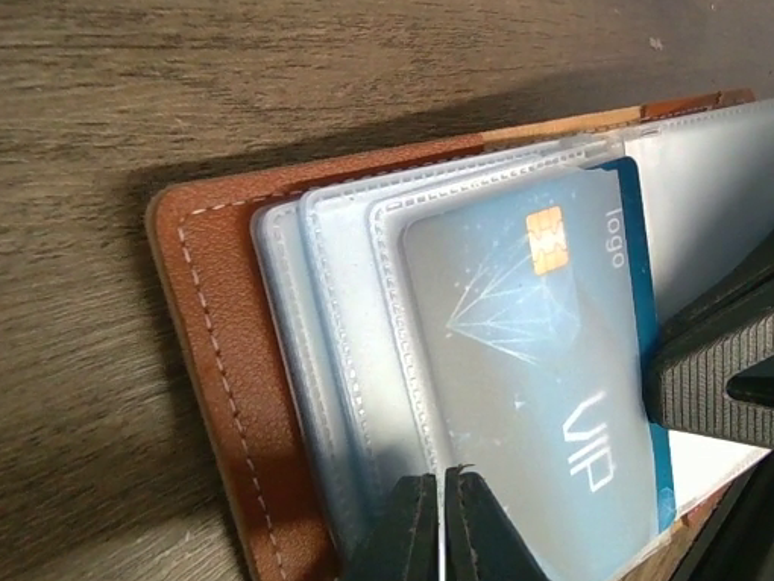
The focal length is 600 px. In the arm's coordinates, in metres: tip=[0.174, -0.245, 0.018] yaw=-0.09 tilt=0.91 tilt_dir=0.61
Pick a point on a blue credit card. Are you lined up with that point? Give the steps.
Blue credit card: pixel (530, 292)
Where the gripper would land, going straight down: (438, 509)
Offset right in the image: about 0.016 m
Offset up in the image: about 0.036 m
Image right, in the arm's axes = (cos(yaw), sin(yaw)) = (cos(-0.09), sin(-0.09)) = (0.996, -0.090)
Image up, in the arm's axes = (-sin(yaw), cos(yaw)) = (0.090, 0.996)
Move = offset right * image right + offset up * image up = 0.016 * (0.996, -0.090) + 0.036 * (0.090, 0.996) = (0.019, 0.034) m
New position = tip + move = (0.174, -0.245) + (0.019, 0.034) = (0.193, -0.211) m
Distance to move = sqrt(0.019^2 + 0.034^2) = 0.039 m
Lined up (within 0.02 m)? 0.039 >= 0.02, so no
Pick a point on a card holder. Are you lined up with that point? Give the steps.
Card holder: pixel (199, 219)
Where the gripper would land, going straight down: (438, 509)
Offset right in the image: about -0.038 m
Offset up in the image: about 0.043 m
Image right, in the arm's axes = (cos(yaw), sin(yaw)) = (cos(-0.09), sin(-0.09)) = (0.996, -0.090)
Image up, in the arm's axes = (-sin(yaw), cos(yaw)) = (0.090, 0.996)
Move = offset right * image right + offset up * image up = -0.038 * (0.996, -0.090) + 0.043 * (0.090, 0.996) = (-0.034, 0.046) m
New position = tip + move = (0.174, -0.245) + (-0.034, 0.046) = (0.140, -0.199) m
Distance to move = sqrt((-0.034)^2 + 0.046^2) = 0.057 m
Lined up (within 0.02 m)? 0.057 >= 0.02, so no
